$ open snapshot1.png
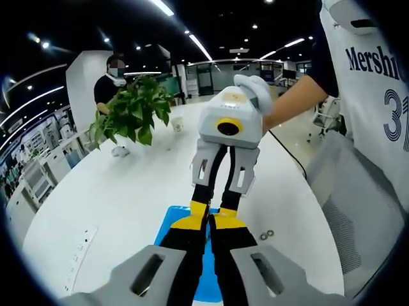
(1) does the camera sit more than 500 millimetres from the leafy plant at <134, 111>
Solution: No
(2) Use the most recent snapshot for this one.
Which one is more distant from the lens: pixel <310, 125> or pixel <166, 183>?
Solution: pixel <310, 125>
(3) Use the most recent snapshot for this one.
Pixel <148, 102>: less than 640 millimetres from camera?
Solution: Yes
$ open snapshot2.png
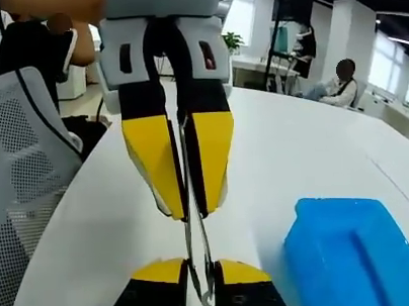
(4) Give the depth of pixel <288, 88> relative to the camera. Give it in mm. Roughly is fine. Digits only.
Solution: 2226
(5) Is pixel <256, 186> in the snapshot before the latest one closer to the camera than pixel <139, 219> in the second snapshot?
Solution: No
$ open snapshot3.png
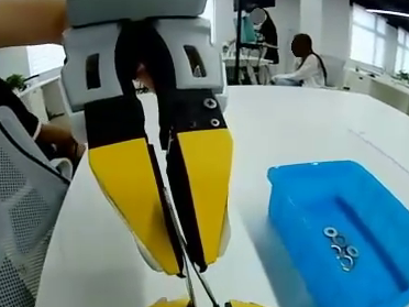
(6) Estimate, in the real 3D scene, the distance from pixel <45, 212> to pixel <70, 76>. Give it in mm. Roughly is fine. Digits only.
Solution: 256
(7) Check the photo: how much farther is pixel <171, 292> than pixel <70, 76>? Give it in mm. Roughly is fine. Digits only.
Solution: 72
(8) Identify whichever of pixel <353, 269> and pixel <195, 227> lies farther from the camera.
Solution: pixel <353, 269>
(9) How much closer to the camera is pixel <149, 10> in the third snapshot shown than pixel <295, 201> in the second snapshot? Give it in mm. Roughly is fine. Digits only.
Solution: 141
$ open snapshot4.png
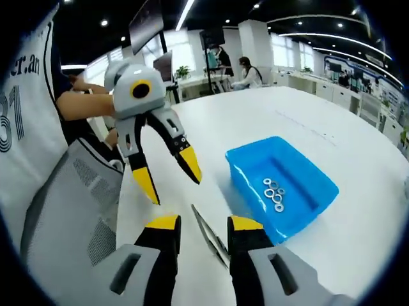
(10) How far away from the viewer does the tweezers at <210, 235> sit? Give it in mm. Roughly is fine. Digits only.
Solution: 170
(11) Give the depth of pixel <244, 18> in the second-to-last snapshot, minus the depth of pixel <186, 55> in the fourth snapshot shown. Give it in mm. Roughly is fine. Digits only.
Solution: -1577
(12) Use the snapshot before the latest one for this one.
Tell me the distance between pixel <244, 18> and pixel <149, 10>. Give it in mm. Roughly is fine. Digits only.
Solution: 2028
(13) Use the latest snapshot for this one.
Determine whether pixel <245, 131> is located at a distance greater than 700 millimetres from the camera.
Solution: No
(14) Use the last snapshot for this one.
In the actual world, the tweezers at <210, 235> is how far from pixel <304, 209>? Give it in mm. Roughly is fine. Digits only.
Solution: 154
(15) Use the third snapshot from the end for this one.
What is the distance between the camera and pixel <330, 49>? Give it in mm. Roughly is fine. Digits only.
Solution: 3409
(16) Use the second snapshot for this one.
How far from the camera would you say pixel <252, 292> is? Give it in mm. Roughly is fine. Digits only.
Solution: 70
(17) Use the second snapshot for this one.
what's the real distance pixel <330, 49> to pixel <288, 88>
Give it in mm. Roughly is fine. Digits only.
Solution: 2412
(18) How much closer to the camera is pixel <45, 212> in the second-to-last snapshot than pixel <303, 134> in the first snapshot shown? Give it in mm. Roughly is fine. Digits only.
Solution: 2017
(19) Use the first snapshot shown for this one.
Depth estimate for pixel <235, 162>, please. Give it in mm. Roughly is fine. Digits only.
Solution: 171
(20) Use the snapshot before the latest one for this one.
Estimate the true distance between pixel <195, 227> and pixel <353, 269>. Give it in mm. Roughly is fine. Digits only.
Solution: 181
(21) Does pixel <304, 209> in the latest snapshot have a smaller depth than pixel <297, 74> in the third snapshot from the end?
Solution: Yes
